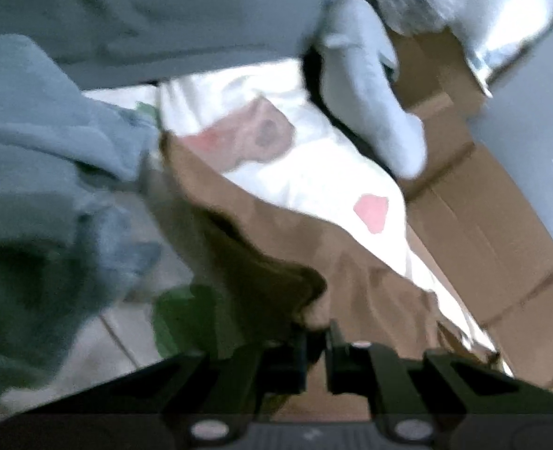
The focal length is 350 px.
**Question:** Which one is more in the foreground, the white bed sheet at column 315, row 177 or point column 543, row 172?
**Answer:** The white bed sheet at column 315, row 177.

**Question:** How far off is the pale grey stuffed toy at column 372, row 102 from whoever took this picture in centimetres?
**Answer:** Roughly 41.0 centimetres.

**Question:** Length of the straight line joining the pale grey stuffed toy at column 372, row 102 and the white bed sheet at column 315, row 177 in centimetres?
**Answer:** Roughly 13.8 centimetres.

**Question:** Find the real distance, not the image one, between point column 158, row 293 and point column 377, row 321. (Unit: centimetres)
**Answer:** Roughly 21.9 centimetres.

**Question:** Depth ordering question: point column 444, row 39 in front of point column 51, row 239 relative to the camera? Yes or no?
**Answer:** No.

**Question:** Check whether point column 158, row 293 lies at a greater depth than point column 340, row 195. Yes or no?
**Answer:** No.

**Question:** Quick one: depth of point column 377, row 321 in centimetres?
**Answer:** Roughly 32.6 centimetres.

